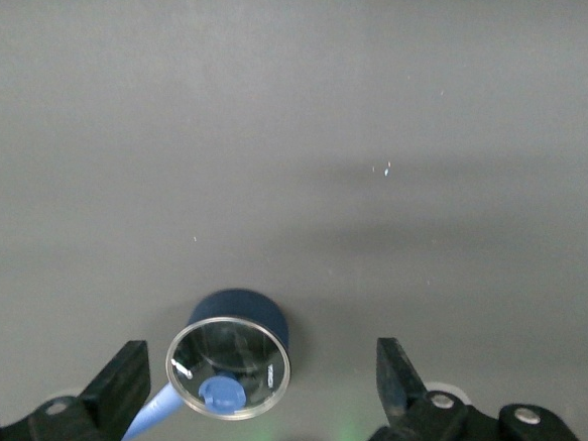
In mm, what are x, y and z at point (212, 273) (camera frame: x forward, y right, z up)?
(588, -123, -80)

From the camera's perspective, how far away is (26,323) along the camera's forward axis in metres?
0.623

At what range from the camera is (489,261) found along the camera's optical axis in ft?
1.890

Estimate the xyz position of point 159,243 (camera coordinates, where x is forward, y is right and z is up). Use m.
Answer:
(0.572, -0.197, -0.034)

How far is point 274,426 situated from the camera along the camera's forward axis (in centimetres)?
69.2

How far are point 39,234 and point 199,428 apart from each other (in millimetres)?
427

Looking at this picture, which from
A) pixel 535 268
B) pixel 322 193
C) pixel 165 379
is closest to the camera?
pixel 322 193

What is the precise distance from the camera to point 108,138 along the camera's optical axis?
51.9 centimetres

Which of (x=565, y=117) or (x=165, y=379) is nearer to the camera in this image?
(x=565, y=117)

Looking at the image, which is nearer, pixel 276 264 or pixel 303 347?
pixel 276 264

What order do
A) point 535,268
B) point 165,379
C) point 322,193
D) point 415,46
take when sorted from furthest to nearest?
point 165,379, point 535,268, point 322,193, point 415,46

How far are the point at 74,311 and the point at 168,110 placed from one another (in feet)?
1.179

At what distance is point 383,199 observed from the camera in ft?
1.786

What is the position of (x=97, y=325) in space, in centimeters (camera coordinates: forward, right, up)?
(62.2, -31.6, -16.9)

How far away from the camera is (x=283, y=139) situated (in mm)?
518

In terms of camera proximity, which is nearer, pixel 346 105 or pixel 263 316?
pixel 346 105

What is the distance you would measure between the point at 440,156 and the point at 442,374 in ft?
1.199

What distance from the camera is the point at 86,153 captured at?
52.6 cm

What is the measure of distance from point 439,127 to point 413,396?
1.504ft

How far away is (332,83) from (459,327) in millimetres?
420

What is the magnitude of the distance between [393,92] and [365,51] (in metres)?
0.061

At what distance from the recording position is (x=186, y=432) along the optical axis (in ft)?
2.296

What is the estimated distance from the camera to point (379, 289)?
59.4 cm
